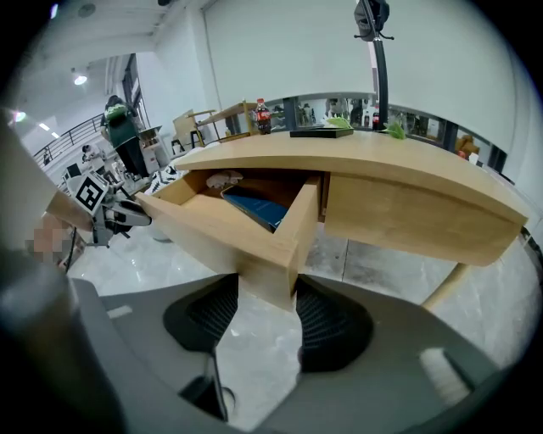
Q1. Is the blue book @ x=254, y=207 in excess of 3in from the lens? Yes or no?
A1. Yes.

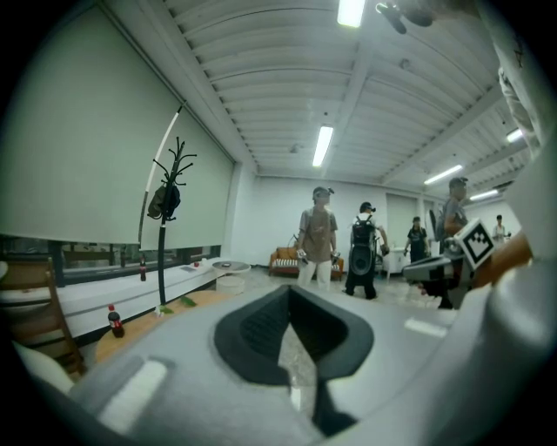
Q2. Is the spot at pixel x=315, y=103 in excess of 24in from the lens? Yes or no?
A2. Yes.

